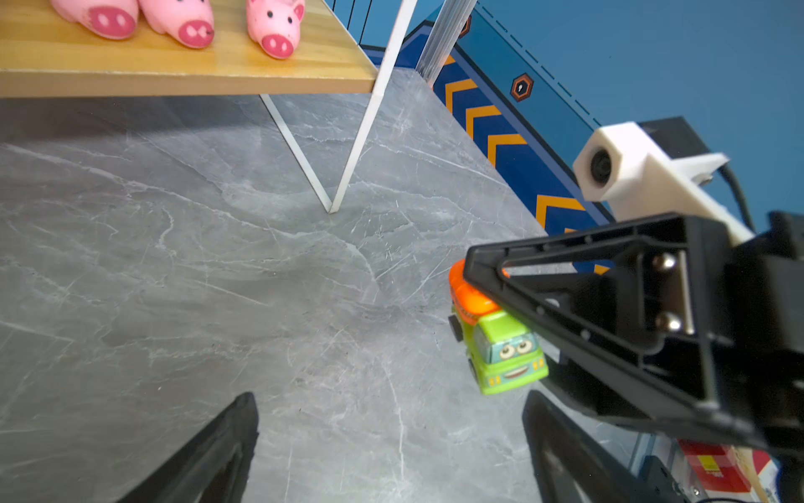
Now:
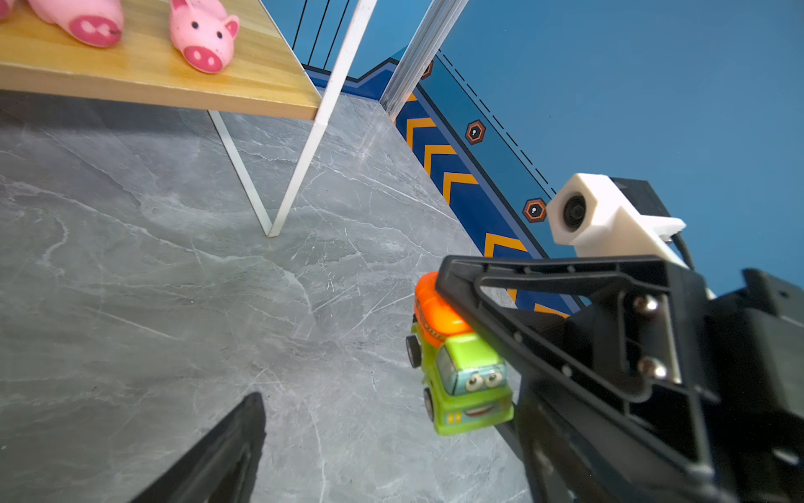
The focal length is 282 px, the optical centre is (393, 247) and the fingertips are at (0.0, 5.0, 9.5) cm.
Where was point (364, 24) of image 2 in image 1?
out of view
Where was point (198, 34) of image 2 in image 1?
[273, 22]
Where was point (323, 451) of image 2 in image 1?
[398, 400]
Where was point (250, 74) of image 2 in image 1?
[314, 55]
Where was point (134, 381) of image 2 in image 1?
[240, 339]
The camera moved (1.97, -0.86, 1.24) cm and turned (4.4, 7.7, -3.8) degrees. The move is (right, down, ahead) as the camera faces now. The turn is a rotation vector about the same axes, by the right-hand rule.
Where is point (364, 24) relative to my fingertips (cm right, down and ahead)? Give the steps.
Same point in image 1: out of view, so can't triangulate
Estimated depth ≈ 17.2 cm
Right of the camera ≈ -1.8 cm
Down from the camera ≈ -12.7 cm
From the fingertips = (right, down, depth) - fingertips = (-1.8, -12.7, 17.2) - (0.0, 5.0, 9.5) = (-1.8, -17.7, 7.7) cm
Between the fingers? no
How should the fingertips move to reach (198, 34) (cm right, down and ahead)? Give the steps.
Same point in image 1: (273, 22)
Lens distortion: small
Without the rotation = (273, 22) rotated by (-4.4, -7.7, 3.8) degrees = (249, 34)
Disparity in x = 249 - 198 = 51 px
Pixels from centre = 249 - 393 = -144 px
Depth = (focal length × move right - pixels from centre × move ahead) / disparity = (282 × 1.97 - (-144) × 1.24) / 51 = (555.54 - (-178.56)) / 51 = 734.1 / 51 = 14.4 cm
Right of the camera ≈ -10.0 cm
Down from the camera ≈ -10.2 cm
From the fingertips = (right, down, depth) - fingertips = (-10.0, -10.2, 14.4) - (0.0, 5.0, 9.5) = (-10.0, -15.2, 4.9) cm
Between the fingers? no
